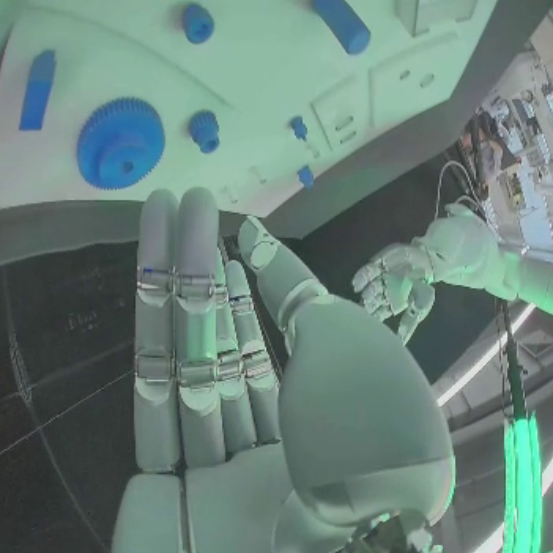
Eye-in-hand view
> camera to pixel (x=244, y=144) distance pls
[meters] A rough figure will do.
0.21
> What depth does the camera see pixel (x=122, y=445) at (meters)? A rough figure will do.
0.47
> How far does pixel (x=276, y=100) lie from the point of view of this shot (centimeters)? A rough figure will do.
17
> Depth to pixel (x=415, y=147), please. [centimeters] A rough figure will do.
42
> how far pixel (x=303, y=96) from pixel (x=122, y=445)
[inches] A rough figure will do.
31
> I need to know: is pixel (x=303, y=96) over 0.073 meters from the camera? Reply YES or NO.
YES.
